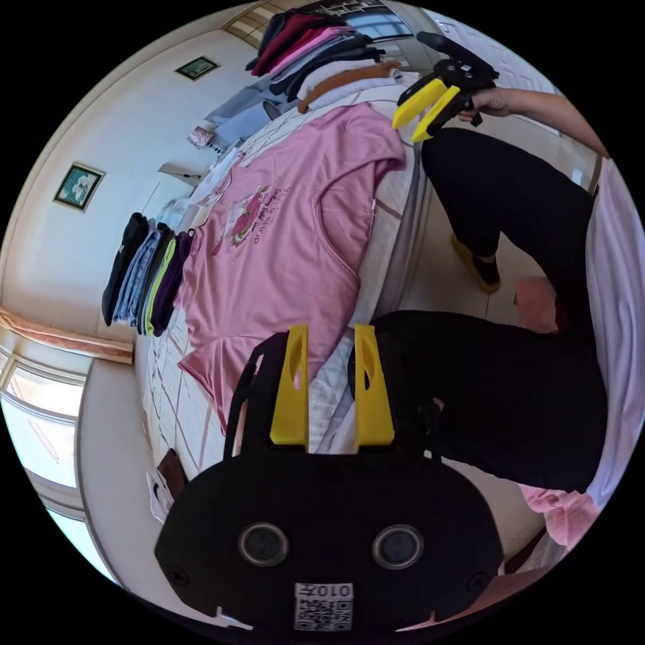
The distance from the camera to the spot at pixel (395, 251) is 235 mm.
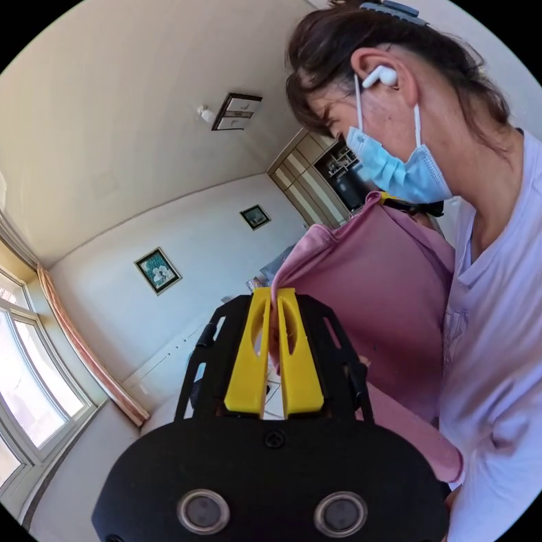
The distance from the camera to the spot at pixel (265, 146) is 3208 mm.
